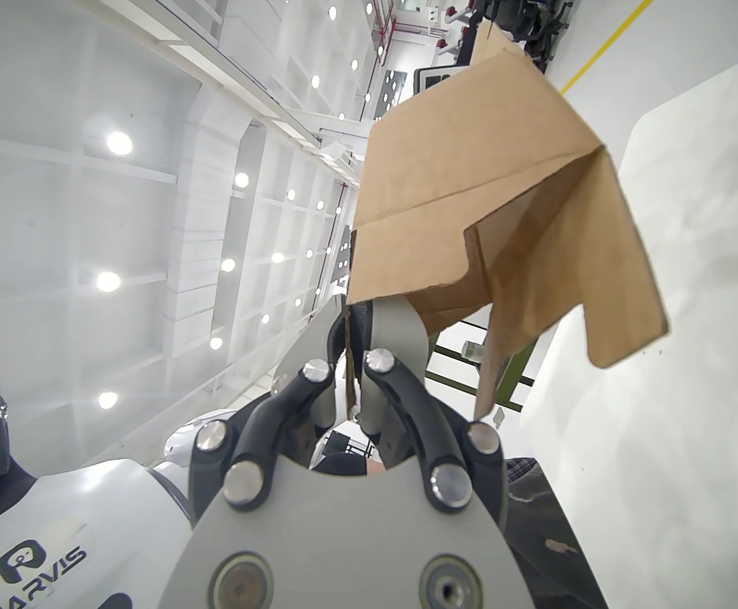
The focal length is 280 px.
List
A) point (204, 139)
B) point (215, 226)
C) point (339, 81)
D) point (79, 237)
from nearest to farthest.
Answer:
point (79, 237) < point (204, 139) < point (215, 226) < point (339, 81)

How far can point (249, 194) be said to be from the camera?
15.489 feet

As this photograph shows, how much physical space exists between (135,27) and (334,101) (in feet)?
12.636

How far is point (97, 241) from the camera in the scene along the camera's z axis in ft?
10.474

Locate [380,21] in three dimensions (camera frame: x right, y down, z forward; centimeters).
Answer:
(53.2, -610.2, 575.9)

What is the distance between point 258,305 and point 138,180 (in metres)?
2.915

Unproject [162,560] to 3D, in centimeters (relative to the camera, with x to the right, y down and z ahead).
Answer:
(-17.6, 24.2, 22.9)

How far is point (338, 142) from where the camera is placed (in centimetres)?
509.3

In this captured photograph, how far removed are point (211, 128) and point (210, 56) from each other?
875mm

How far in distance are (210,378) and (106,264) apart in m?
2.520

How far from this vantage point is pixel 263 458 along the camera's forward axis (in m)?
0.062

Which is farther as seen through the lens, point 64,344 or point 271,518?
point 64,344

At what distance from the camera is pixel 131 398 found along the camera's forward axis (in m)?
3.919

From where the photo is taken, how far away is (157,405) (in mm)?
4277

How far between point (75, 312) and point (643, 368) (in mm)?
4662

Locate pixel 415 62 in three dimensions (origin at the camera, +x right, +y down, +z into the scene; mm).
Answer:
(1298, -5137, 5821)

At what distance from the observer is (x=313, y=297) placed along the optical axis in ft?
23.996

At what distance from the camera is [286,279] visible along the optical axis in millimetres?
6285

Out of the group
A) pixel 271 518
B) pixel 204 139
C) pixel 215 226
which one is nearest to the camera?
pixel 271 518

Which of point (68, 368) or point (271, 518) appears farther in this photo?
point (68, 368)

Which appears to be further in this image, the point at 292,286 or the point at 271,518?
the point at 292,286

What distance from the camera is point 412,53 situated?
5.845 meters

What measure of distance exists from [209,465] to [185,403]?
5599mm
